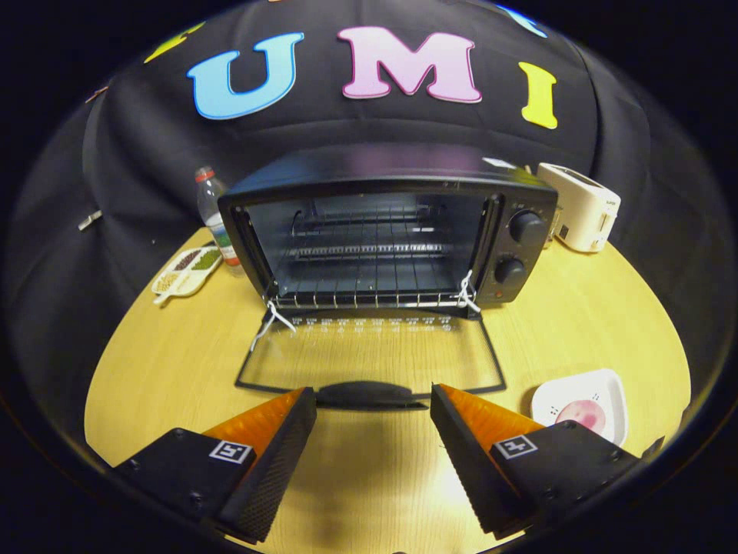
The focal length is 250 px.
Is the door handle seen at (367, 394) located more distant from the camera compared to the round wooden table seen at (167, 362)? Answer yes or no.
No
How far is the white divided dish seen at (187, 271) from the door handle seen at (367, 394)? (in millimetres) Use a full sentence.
As the crow flies, the white divided dish seen at (187, 271) to the door handle seen at (367, 394) is 434 mm.
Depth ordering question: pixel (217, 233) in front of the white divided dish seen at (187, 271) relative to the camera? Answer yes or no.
Yes
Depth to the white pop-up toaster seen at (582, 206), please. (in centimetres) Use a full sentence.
The estimated depth of the white pop-up toaster seen at (582, 206) from the camera is 35.2 cm.
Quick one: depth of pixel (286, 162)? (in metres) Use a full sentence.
The z-distance from the camera to pixel (286, 162) is 0.283 m.
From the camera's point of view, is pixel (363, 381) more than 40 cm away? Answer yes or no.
No
